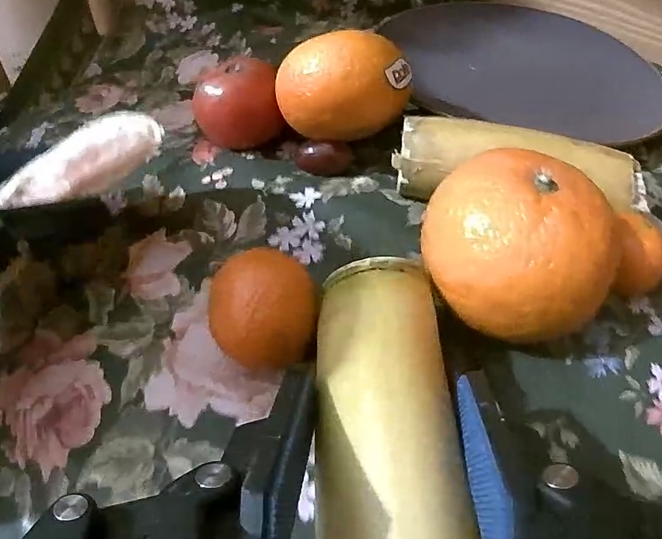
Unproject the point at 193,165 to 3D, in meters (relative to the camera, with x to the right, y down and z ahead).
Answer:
(-0.071, -0.052, 0.235)

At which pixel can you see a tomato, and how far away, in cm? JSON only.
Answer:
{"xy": [236, 102], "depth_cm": 22.0}

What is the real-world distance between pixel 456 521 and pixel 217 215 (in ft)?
0.528

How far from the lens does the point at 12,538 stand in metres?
0.120

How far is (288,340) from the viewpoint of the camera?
0.138 metres

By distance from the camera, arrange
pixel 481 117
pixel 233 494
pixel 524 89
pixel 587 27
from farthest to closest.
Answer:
pixel 587 27 > pixel 524 89 > pixel 481 117 > pixel 233 494

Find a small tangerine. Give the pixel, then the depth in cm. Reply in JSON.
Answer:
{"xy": [262, 308], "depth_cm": 13.6}

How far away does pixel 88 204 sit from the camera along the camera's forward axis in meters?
0.161

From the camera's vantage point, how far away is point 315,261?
0.610ft

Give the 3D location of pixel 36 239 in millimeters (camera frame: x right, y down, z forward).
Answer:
(-104, -10, 145)

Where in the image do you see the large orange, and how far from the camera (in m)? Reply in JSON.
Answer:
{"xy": [518, 243], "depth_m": 0.124}

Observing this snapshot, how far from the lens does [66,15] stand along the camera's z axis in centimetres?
31.7

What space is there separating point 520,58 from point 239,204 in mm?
217

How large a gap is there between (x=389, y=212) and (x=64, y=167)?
137 mm

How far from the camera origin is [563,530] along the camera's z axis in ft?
0.194

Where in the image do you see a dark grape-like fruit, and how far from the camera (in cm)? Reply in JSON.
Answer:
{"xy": [322, 156], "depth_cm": 22.0}

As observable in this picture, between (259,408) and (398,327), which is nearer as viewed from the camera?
(398,327)

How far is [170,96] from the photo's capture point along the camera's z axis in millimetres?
286

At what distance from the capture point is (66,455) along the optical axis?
5.41 inches

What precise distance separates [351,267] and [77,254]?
0.129m

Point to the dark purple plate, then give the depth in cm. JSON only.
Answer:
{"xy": [535, 72], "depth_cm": 27.4}

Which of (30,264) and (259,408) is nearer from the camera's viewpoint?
(259,408)
